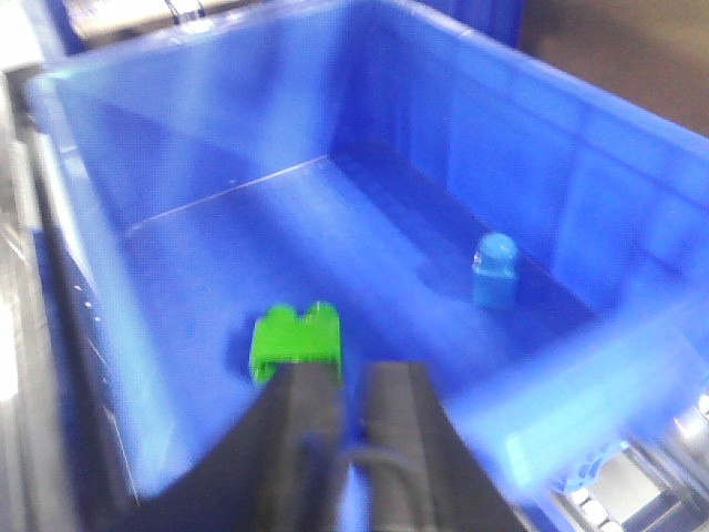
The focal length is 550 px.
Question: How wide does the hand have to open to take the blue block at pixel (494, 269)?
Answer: To fit around the blue block at pixel (494, 269), the fingers should spread 3.1 cm.

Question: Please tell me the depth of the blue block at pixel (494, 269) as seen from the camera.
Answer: The distance between the lens and the blue block at pixel (494, 269) is 41.5 cm.

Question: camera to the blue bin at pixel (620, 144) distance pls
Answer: The blue bin at pixel (620, 144) is at a depth of 34.6 cm.

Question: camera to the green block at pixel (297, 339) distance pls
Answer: From the viewpoint of this photo, the green block at pixel (297, 339) is 39.7 cm away.

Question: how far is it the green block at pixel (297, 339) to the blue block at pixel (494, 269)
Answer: In the real scene, the green block at pixel (297, 339) and the blue block at pixel (494, 269) are separated by 15.6 cm, point to point.

